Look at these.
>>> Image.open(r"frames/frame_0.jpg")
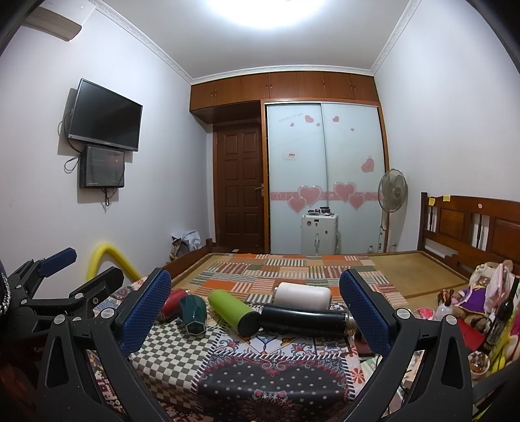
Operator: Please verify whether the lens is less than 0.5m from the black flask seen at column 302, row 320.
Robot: Yep
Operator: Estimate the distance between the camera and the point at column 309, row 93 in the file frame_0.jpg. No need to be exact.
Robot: The camera is 2.1m from the point at column 309, row 93 in the file frame_0.jpg.
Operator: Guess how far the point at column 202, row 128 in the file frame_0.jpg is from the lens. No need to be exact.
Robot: Estimated at 2.8m.
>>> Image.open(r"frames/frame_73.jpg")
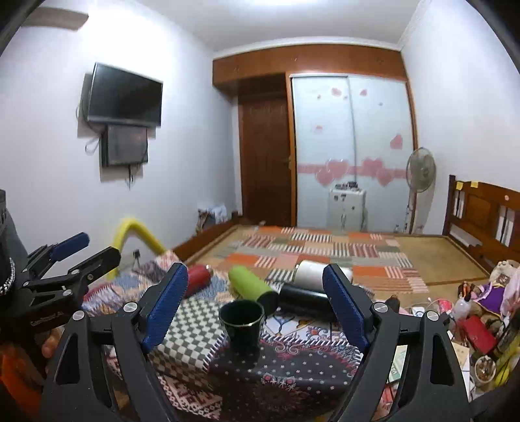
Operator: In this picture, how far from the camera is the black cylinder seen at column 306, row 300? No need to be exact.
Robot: Close to 0.4m.
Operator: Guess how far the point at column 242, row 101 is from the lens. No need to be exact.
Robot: Its depth is about 2.8m.
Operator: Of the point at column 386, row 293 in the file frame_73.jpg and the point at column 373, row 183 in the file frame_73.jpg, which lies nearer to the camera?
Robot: The point at column 386, row 293 in the file frame_73.jpg, I think.
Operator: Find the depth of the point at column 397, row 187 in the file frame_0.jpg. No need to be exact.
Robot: It's roughly 1.5m from the lens.
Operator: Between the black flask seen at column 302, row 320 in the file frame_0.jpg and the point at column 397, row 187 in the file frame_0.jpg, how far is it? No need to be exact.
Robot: approx 1.8m
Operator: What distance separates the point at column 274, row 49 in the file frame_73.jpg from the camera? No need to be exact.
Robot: 1.9m or so.
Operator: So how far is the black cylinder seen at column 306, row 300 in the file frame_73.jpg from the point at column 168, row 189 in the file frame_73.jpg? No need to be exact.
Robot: They're about 1.7m apart.
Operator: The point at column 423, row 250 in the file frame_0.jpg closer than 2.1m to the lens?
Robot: Yep
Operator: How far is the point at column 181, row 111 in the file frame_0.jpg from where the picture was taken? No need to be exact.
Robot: It's about 2.2m away.
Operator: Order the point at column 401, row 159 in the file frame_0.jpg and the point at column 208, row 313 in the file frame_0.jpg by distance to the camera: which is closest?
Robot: That's the point at column 208, row 313 in the file frame_0.jpg.
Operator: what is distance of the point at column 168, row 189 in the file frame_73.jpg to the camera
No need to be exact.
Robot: I'd estimate 1.7m.
